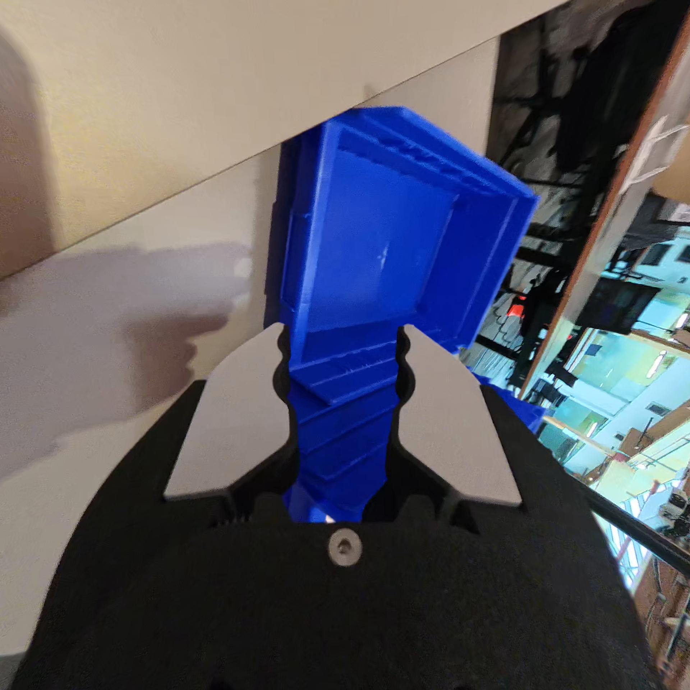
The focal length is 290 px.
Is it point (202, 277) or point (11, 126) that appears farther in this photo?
point (202, 277)

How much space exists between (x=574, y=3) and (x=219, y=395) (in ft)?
9.11

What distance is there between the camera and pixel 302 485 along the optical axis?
0.641 ft

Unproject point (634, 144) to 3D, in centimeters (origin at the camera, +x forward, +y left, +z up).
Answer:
(102.4, -102.3, 71.0)

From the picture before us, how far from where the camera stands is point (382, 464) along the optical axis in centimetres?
21.1

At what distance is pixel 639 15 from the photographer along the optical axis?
45.28 inches

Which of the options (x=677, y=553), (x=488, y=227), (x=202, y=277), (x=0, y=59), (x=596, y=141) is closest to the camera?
(x=0, y=59)

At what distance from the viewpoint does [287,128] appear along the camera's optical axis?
0.15 m

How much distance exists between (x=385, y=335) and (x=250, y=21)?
0.31 m

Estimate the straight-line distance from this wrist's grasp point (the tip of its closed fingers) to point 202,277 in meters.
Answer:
0.15

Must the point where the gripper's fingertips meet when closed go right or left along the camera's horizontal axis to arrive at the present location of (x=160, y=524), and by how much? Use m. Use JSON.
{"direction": "left", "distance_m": 0.035}

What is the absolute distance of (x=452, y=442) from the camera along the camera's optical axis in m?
0.07

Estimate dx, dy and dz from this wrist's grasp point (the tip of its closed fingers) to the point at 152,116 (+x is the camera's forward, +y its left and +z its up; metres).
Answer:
(-0.031, 0.075, 0.081)

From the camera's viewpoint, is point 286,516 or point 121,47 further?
point 121,47

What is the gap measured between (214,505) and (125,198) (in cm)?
12.8

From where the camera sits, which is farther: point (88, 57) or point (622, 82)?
point (622, 82)

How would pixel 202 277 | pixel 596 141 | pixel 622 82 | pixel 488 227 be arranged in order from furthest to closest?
pixel 596 141
pixel 622 82
pixel 488 227
pixel 202 277

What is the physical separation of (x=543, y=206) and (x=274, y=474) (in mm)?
3623

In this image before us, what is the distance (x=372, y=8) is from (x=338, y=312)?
0.802ft

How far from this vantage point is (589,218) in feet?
4.44

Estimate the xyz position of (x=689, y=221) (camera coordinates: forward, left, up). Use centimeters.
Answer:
(157.1, -187.0, 67.2)

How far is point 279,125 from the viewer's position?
14.5cm

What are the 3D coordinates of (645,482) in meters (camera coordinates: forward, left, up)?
(4.867, -5.054, -2.317)

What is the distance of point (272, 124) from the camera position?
14.4 cm

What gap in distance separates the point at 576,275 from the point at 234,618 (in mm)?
1851

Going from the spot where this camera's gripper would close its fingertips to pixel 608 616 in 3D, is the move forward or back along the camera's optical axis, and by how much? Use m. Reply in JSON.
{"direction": "back", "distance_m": 0.098}

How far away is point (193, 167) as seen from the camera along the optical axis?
0.13 metres
